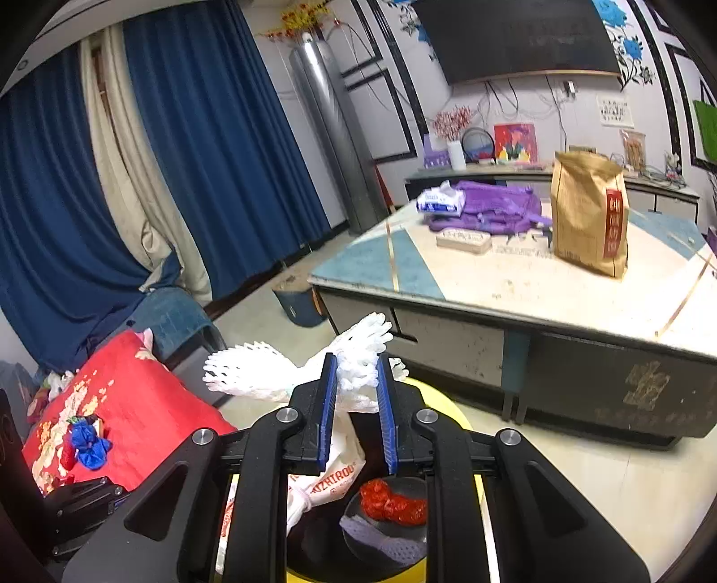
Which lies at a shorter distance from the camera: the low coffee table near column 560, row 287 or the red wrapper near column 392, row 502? The red wrapper
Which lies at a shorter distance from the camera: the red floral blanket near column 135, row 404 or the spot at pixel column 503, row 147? The red floral blanket near column 135, row 404
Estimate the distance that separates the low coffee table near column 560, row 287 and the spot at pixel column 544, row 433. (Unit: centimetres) 42.5cm
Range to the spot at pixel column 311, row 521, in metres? 0.311m
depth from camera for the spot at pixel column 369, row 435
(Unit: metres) 0.367m
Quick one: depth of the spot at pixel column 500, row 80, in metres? 1.190m
